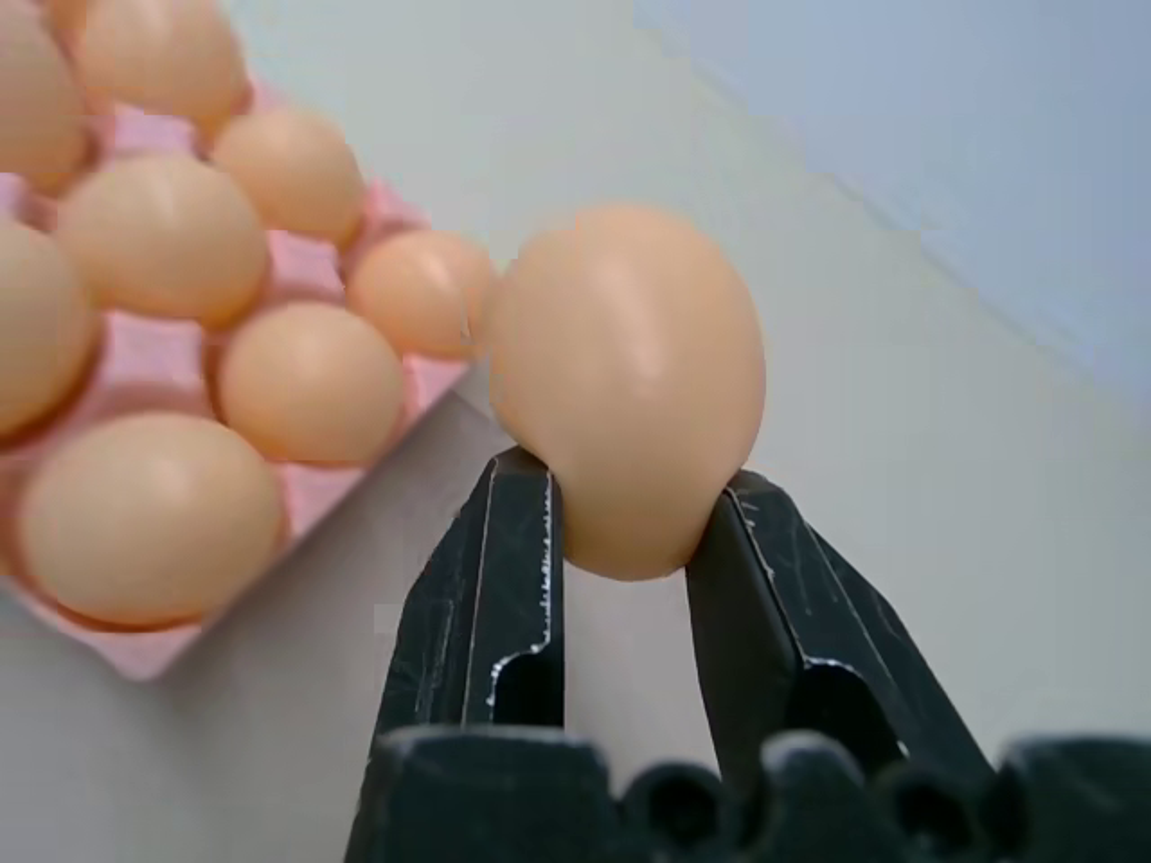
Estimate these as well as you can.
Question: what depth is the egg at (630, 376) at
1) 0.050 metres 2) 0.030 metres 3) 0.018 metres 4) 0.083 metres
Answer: 4

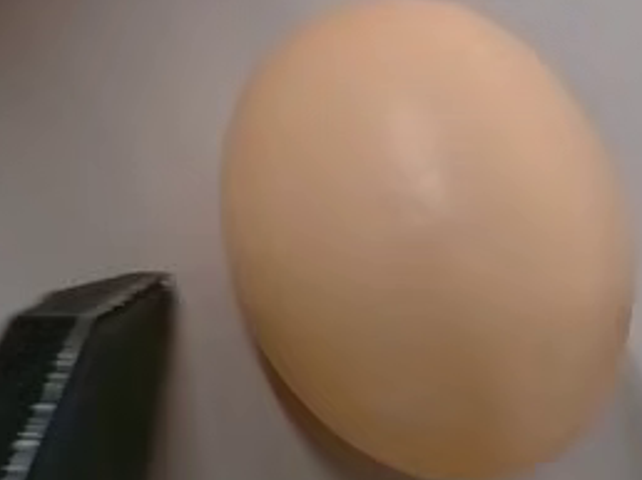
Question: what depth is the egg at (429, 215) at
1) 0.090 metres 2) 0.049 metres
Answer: 1

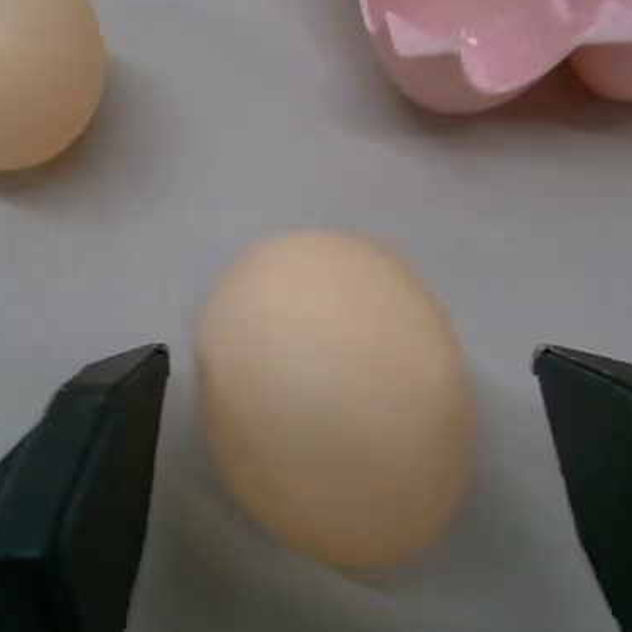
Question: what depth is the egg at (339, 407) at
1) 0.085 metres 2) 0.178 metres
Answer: 1

